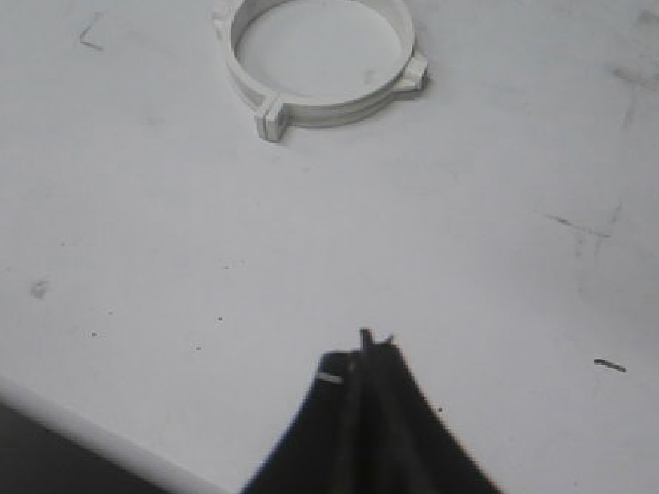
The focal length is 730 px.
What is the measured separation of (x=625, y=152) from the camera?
0.425 metres

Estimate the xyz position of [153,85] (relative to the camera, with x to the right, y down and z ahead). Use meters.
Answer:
(-0.110, -0.101, 0.457)

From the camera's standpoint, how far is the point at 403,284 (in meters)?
0.385

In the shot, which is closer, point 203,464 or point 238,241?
point 203,464

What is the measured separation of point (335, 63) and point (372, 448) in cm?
40.1

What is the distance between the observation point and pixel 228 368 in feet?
1.198

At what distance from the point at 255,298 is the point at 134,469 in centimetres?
9.7

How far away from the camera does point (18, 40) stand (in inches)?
18.81

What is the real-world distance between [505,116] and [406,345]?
0.162 metres

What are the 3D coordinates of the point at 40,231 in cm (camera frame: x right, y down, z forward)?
(-15.7, -0.9, 40.7)

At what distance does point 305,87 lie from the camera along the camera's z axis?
0.455 meters

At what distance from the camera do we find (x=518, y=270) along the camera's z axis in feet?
1.274

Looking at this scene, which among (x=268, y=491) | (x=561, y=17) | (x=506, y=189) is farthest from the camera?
(x=561, y=17)

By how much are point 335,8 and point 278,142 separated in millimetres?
119

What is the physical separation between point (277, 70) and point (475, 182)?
146mm

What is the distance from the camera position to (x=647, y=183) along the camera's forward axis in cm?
41.4

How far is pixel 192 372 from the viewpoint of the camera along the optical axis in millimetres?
365

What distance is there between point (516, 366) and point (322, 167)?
0.510 feet

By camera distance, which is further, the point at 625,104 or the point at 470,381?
the point at 625,104

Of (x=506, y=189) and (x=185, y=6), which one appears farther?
(x=185, y=6)

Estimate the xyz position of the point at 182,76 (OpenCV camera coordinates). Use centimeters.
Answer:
(-9.3, -10.8, 46.1)

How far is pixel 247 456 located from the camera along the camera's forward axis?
34.4 centimetres

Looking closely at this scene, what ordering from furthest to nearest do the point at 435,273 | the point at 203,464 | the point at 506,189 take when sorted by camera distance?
the point at 506,189 > the point at 435,273 > the point at 203,464
